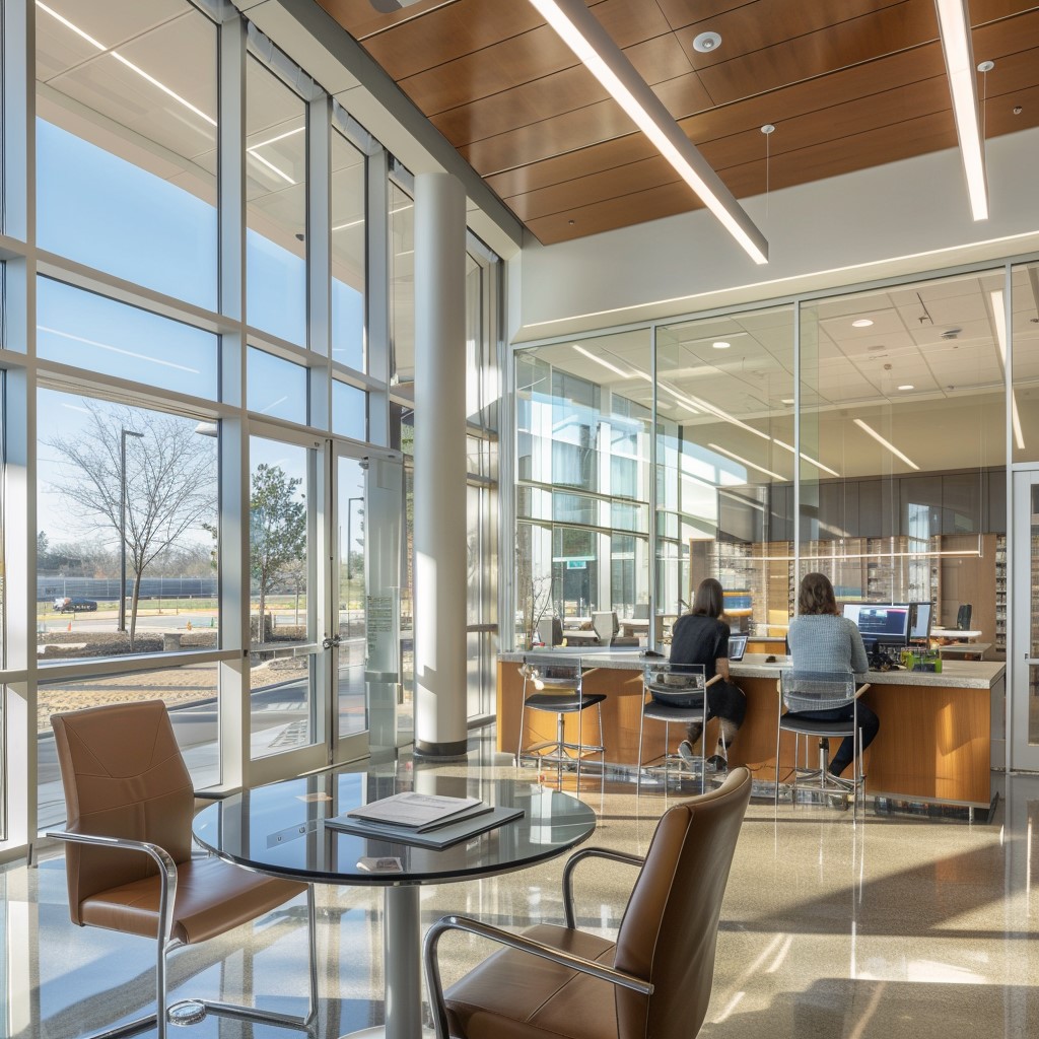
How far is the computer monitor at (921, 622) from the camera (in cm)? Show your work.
Edges: (922, 601), (921, 644)
Physical size ≈ 29.5 cm
Size in the image = √((922 - 921)² + (644 - 601)²) = 43 px
Focal length ≈ 880 px
Distance = focal length · physical size / size in the image = 880 · 29.5 / 43 = 603.7 cm
